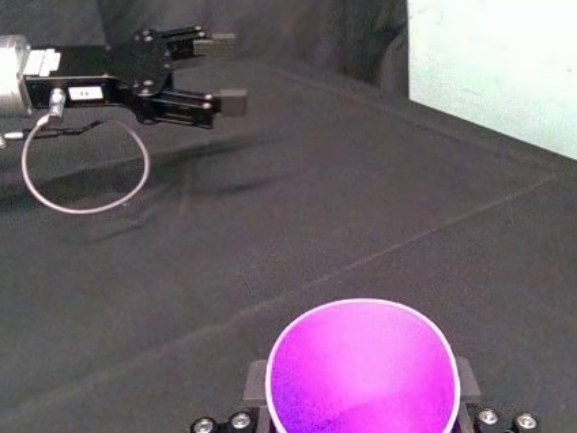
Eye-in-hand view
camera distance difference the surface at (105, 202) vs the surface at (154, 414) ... 198 mm
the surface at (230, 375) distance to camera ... 276 mm
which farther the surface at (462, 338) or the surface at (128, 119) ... the surface at (128, 119)
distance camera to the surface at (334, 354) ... 164 mm
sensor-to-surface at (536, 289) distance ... 312 mm
